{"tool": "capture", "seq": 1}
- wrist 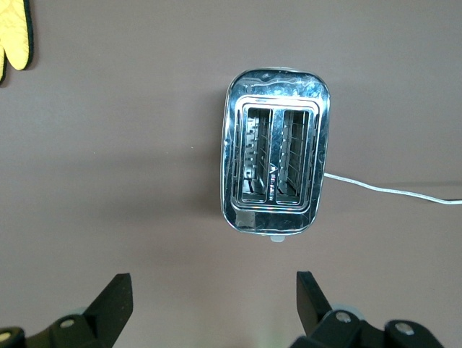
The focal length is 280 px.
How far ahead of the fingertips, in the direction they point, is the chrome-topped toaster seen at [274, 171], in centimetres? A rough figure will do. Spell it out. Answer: Twenty-six centimetres.
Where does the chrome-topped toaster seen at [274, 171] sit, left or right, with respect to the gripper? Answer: Right.
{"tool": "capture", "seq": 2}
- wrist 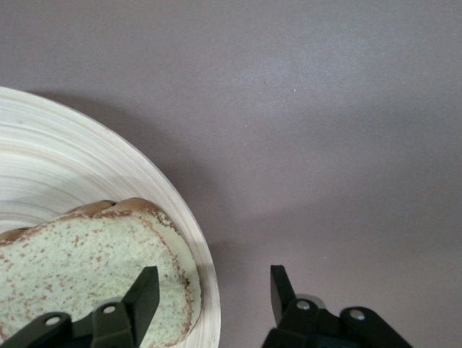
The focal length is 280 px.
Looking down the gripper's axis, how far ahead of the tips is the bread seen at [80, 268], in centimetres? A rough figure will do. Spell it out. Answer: One centimetre.
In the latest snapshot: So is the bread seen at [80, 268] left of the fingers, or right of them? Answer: Left.
